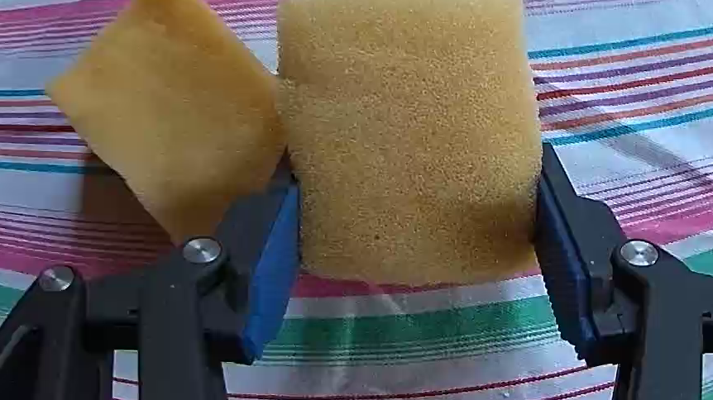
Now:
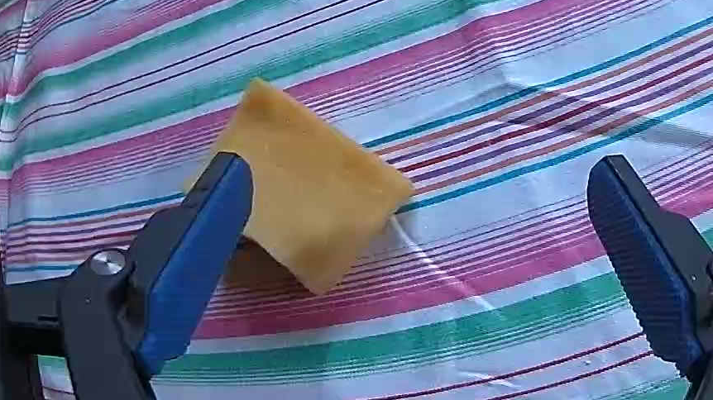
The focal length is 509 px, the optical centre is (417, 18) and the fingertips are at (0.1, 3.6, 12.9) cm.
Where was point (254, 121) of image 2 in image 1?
[150, 19]
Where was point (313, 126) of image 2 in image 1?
[219, 41]
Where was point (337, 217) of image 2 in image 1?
[227, 165]
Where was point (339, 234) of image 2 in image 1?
[229, 188]
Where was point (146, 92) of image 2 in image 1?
out of view
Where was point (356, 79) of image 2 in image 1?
out of view
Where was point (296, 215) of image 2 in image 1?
[176, 152]
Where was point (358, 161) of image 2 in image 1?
[267, 99]
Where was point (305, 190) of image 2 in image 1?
[194, 122]
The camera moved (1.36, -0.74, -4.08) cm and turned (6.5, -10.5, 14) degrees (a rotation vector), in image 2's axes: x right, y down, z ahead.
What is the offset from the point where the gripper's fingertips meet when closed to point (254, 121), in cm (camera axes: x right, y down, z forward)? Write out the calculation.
Match in image 1: (150, 19)
Lens distortion: too large to triangulate
Depth ≈ 18.8 cm
Right of the camera ≈ -6.4 cm
Down from the camera ≈ 4.0 cm
Offset = (right, down, depth) - fingertips = (-6.4, 4.0, 18.8) - (0.1, 3.6, 12.9) = (-6.5, 0.4, 5.9) cm
If I closed now, would that point be between the fingertips? no
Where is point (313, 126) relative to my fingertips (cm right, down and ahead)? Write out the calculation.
Match in image 1: (219, 41)
Lens distortion: too large to triangulate
Depth ≈ 18.4 cm
Right of the camera ≈ -3.9 cm
Down from the camera ≈ 4.0 cm
Offset = (right, down, depth) - fingertips = (-3.9, 4.0, 18.4) - (0.1, 3.6, 12.9) = (-4.0, 0.4, 5.5) cm
If I closed now, would that point be between the fingertips? no
